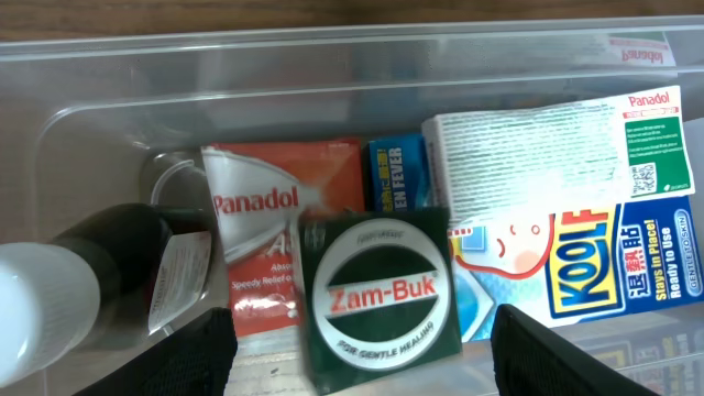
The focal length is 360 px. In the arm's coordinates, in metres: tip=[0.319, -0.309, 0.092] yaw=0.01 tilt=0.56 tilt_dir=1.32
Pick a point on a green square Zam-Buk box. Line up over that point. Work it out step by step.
Green square Zam-Buk box: pixel (375, 270)
Where the gripper would land: (336, 299)
Gap right in the picture ≈ 0.015 m
Gap up in the picture ≈ 0.011 m
Picture right, in the arm's axes = (cos(yaw), sin(yaw)) = (cos(0.01), sin(0.01)) = (1.000, 0.010)
Picture up, in the arm's axes = (-sin(yaw), cos(yaw)) = (-0.010, 1.000)
Move = gap right * picture right + gap up * picture up = 0.015 * (1.000, 0.010) + 0.011 * (-0.010, 1.000) = (0.015, 0.011) m
New position = tip + move = (0.319, -0.309) + (0.015, 0.011) = (0.334, -0.298) m
Distance to move = sqrt(0.015^2 + 0.011^2) = 0.019 m
Lined up before the move (within 0.02 m)? 0.019 < 0.02, so yes
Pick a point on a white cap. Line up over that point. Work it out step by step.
White cap: pixel (50, 290)
Where the gripper would land: (336, 299)
Gap right in the picture ≈ -0.066 m
Gap up in the picture ≈ 0.012 m
Picture right, in the arm's axes = (cos(yaw), sin(yaw)) = (cos(0.01), sin(0.01)) = (1.000, 0.010)
Picture up, in the arm's axes = (-sin(yaw), cos(yaw)) = (-0.010, 1.000)
Move = gap right * picture right + gap up * picture up = -0.066 * (1.000, 0.010) + 0.012 * (-0.010, 1.000) = (-0.066, 0.011) m
New position = tip + move = (0.319, -0.309) + (-0.066, 0.011) = (0.253, -0.298) m
Distance to move = sqrt((-0.066)^2 + 0.011^2) = 0.067 m
Lined up before the move (within 0.02 m)? 0.067 >= 0.02, so no
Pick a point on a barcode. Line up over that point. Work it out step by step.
Barcode: pixel (644, 174)
Where the gripper would land: (336, 299)
Gap right in the picture ≈ 0.136 m
Gap up in the picture ≈ 0.052 m
Picture right, in the arm's axes = (cos(yaw), sin(yaw)) = (cos(0.01), sin(0.01)) = (1.000, 0.010)
Picture up, in the arm's axes = (-sin(yaw), cos(yaw)) = (-0.010, 1.000)
Move = gap right * picture right + gap up * picture up = 0.136 * (1.000, 0.010) + 0.052 * (-0.010, 1.000) = (0.135, 0.053) m
New position = tip + move = (0.319, -0.309) + (0.135, 0.053) = (0.454, -0.256) m
Distance to move = sqrt(0.135^2 + 0.053^2) = 0.145 m
Lined up before the move (within 0.02 m)? 0.145 >= 0.02, so no
